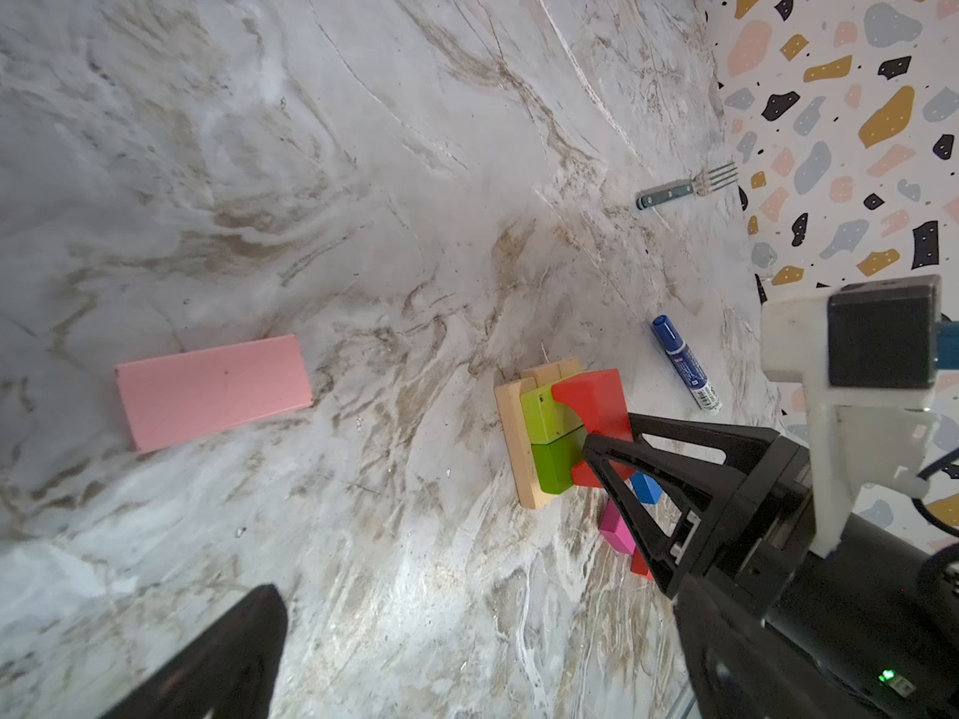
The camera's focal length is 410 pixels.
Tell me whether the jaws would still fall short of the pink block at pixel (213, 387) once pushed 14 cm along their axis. No.
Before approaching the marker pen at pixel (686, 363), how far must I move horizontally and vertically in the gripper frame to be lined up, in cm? To line the gripper up with the marker pen at pixel (686, 363) in its own frame, it should move 20.4 cm to the right and 8.0 cm down.
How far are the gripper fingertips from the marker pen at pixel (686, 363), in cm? The marker pen at pixel (686, 363) is 37.0 cm away.
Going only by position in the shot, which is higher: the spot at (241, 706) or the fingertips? In the shot, the fingertips appear higher than the spot at (241, 706).
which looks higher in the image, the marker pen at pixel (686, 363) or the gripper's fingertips The marker pen at pixel (686, 363) is higher in the image.
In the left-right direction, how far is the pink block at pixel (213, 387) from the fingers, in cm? That's 10.1 cm to the left.
